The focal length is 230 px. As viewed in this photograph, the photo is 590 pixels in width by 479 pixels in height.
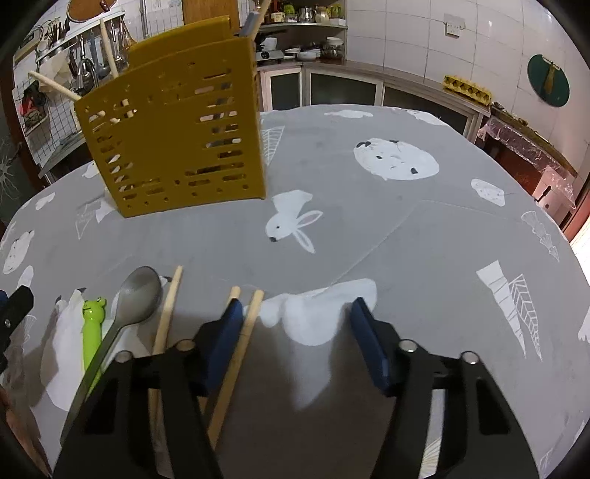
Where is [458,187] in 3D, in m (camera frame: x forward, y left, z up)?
(0.199, -0.179, 0.060)

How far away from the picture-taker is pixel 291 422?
0.083m

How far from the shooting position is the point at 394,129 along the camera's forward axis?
11.21 inches

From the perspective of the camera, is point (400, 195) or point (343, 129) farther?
point (343, 129)

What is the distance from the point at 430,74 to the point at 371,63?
1.538ft

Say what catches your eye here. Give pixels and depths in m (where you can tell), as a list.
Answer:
- metal spoon (125, 313): 0.111 m
- green frog-topped utensil (92, 328)
- yellow slotted utensil holder (173, 147): 0.142 m

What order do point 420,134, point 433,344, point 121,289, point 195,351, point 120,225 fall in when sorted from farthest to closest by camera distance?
point 420,134 > point 120,225 > point 121,289 > point 433,344 > point 195,351

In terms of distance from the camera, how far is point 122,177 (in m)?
0.151

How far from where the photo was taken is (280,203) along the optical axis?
17.9 centimetres

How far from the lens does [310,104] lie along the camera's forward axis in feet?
4.214

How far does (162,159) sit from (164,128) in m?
0.027

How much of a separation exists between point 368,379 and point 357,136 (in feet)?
0.861

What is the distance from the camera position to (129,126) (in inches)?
4.68

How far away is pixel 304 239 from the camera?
15.5 cm

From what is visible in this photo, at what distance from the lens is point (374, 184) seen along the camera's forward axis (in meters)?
0.194

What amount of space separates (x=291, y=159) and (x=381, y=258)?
13.8cm

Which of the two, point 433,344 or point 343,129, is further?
point 343,129

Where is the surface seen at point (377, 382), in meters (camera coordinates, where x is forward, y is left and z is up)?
(0.069, -0.030, -0.052)
